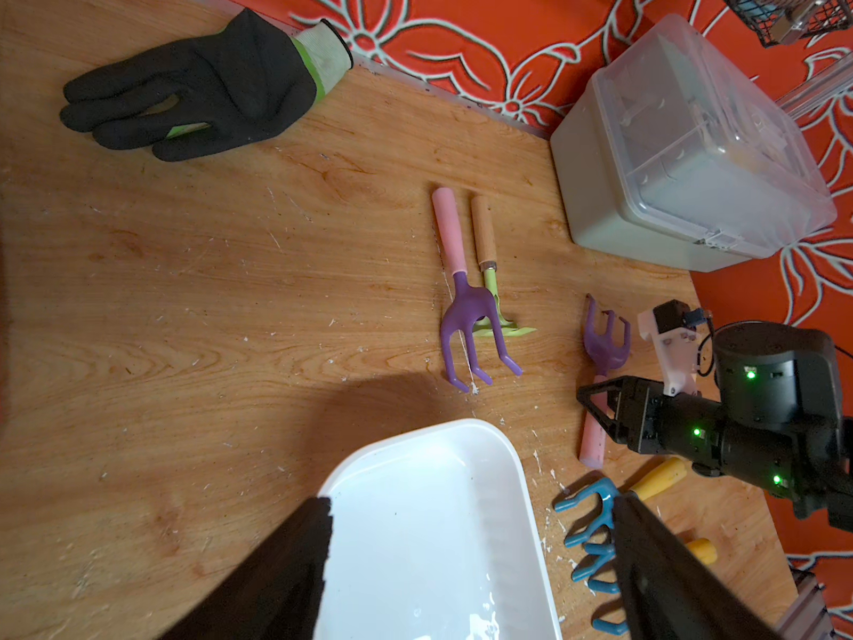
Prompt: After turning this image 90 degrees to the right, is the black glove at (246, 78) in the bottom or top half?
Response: top

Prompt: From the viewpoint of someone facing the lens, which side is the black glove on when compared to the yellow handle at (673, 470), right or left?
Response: right

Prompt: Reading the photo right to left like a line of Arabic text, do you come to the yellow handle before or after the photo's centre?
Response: before

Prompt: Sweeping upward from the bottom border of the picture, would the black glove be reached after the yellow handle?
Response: yes

